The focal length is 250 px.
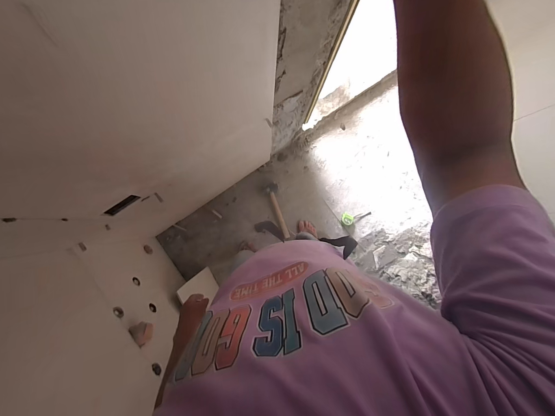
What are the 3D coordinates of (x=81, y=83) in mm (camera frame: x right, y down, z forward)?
(-346, -219, 432)

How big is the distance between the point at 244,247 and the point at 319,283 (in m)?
1.148

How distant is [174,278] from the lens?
1.132m

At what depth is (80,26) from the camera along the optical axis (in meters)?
0.382

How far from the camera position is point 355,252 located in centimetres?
139.7

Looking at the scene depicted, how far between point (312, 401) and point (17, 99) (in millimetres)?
545

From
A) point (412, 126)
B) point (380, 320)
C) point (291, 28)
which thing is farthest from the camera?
point (291, 28)

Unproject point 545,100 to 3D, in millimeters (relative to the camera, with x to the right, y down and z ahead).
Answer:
(1361, -548, 1244)

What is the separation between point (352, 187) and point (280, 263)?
1.234m

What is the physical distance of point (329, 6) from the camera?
0.542m

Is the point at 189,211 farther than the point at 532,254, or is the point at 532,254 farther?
the point at 189,211

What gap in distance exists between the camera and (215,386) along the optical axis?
0.645 ft

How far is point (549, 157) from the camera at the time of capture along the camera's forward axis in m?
1.373

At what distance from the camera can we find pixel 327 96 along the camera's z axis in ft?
4.644

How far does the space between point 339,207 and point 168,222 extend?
92.3 cm

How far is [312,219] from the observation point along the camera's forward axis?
1418 mm

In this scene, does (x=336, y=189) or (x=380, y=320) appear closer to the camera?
(x=380, y=320)

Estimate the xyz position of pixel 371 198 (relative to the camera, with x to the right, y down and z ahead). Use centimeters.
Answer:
(56.5, -5.8, 147.9)

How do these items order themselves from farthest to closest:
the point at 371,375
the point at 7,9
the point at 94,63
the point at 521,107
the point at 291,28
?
1. the point at 521,107
2. the point at 291,28
3. the point at 94,63
4. the point at 7,9
5. the point at 371,375

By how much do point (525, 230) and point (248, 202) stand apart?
4.068 ft

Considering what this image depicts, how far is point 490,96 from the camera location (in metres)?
0.228

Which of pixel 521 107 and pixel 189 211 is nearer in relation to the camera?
pixel 189 211

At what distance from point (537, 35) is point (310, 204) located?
1.255 meters
